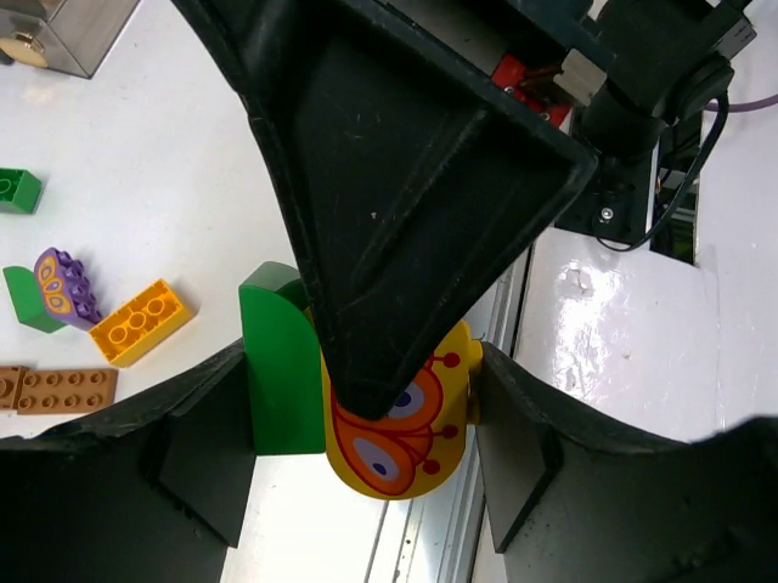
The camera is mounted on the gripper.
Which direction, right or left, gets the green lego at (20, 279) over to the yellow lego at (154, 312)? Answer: right
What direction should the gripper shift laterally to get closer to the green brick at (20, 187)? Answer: left
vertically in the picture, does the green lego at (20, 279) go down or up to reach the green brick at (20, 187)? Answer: up
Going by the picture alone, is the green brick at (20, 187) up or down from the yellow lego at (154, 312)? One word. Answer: up
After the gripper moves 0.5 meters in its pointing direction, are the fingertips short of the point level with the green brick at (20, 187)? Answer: no
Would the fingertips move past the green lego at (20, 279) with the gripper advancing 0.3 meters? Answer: yes
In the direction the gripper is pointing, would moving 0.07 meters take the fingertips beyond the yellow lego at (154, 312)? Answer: no
